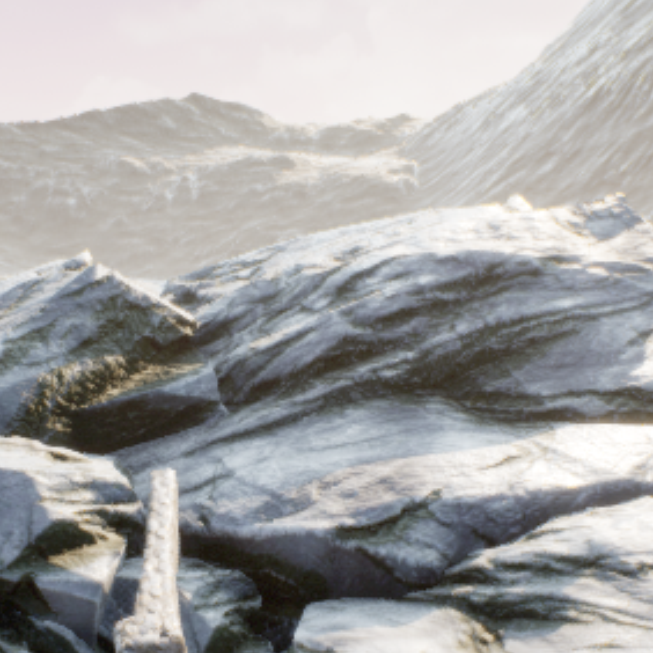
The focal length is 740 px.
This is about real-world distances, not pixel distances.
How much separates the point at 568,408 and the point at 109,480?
8.98m

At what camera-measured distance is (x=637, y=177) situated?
282ft

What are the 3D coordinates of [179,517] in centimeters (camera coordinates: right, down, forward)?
(-264, 343, 1263)

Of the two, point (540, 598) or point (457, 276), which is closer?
point (540, 598)

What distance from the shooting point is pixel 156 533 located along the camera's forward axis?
10815 mm

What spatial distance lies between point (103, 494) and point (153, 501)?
3.10 ft

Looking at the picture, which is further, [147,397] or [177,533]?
[147,397]

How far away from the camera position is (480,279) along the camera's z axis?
60.2 feet

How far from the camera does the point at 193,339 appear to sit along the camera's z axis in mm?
19524

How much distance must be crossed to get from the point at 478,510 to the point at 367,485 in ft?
6.00

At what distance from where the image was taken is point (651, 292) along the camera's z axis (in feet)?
59.4

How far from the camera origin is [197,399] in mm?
16218

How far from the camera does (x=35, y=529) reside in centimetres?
1018

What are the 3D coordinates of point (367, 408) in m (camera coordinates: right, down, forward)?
(0.77, 1.81, 15.69)

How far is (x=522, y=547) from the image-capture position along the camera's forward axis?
10.5 metres

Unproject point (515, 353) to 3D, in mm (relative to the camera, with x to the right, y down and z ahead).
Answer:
(4018, 697, 16929)

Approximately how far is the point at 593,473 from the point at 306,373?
649 centimetres

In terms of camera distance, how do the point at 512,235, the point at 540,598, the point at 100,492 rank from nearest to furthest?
the point at 540,598, the point at 100,492, the point at 512,235

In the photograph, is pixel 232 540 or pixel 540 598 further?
pixel 232 540

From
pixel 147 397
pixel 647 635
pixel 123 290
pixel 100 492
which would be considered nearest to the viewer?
pixel 647 635

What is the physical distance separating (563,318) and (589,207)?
604 cm

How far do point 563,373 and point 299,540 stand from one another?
7.38 metres

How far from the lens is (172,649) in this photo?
292 inches
